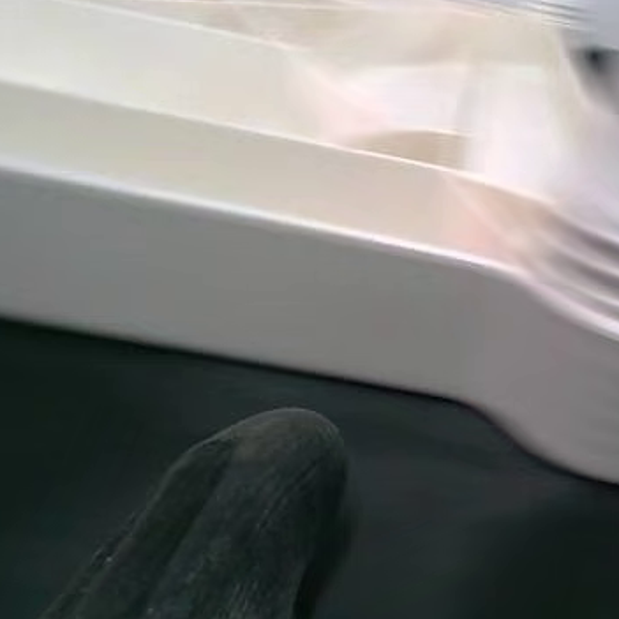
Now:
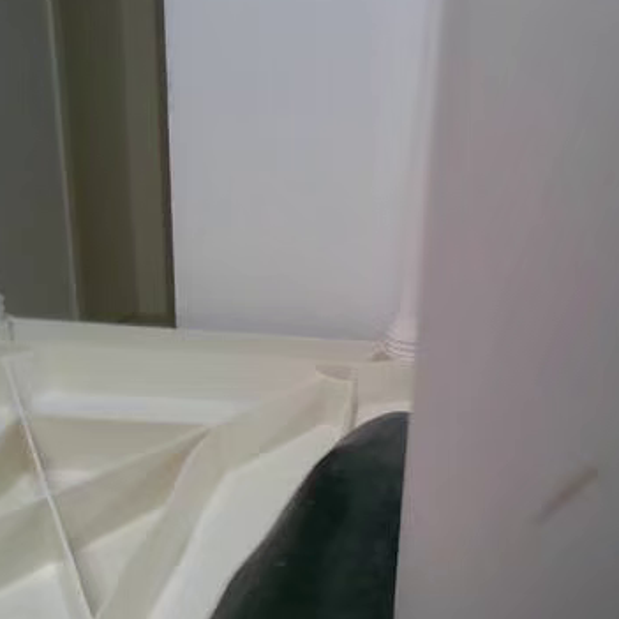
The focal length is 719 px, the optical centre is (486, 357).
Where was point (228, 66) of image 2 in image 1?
out of view
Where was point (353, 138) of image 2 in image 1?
out of view
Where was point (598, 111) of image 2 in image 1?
out of view
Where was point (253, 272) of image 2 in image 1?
out of view
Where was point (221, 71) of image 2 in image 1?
out of view
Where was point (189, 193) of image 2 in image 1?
out of view
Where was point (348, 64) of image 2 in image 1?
out of view
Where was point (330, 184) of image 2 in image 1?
out of view
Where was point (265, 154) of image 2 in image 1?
out of view
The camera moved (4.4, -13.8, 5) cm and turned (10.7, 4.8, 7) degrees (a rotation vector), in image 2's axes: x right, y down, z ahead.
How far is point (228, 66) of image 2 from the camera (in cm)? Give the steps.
Same point in image 1: out of view, so can't triangulate
Depth by eye ≈ 51.1 cm
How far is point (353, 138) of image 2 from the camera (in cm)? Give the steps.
Same point in image 1: out of view, so can't triangulate
Depth by eye ≈ 51.6 cm
